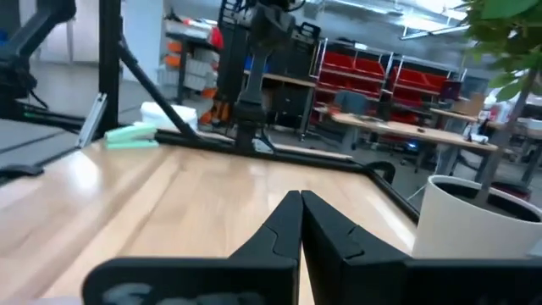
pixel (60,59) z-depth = 515 centimeters.
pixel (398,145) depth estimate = 468 centimeters.
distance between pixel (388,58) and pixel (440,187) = 496 centimeters.
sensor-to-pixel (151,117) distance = 216 centimeters.
